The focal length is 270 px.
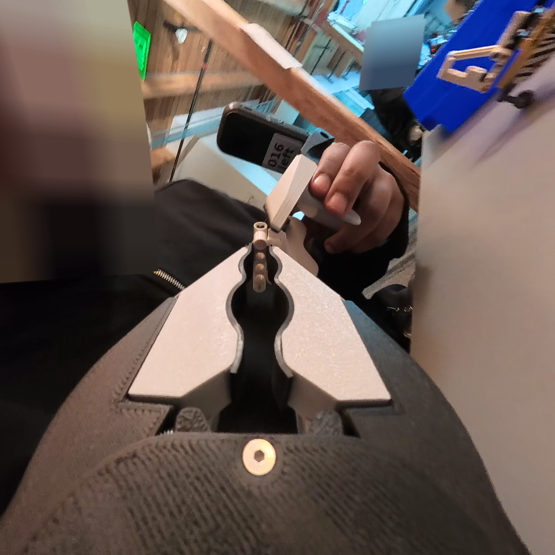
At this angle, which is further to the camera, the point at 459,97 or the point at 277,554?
the point at 459,97

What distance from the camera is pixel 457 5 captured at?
2.094m

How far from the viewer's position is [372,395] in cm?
6.7

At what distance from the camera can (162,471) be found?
47 millimetres

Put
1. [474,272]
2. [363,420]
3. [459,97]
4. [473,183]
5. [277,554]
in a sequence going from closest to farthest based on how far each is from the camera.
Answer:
[277,554] < [363,420] < [474,272] < [473,183] < [459,97]

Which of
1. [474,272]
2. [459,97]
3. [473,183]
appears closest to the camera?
[474,272]

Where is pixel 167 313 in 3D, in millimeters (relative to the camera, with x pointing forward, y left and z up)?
(86, 37, -12)

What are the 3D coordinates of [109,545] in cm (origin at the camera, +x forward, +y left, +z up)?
(3.9, 2.5, -4.0)

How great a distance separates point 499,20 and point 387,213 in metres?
0.392

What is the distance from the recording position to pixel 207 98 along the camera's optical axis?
437.8cm

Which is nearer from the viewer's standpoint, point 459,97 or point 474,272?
point 474,272

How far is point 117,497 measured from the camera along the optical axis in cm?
4.4

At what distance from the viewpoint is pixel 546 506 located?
8.4 centimetres

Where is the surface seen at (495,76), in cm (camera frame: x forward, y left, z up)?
(27.7, -21.3, 19.9)

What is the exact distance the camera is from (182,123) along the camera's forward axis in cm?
419.6

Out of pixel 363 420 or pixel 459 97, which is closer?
pixel 363 420

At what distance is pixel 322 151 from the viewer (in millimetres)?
194

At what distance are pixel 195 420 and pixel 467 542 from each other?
1.94 inches

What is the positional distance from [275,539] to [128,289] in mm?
264

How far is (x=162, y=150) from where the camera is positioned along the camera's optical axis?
4359 mm

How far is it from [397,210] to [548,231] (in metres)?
0.088

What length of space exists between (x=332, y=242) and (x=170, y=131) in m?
4.342

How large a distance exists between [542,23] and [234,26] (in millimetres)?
2097
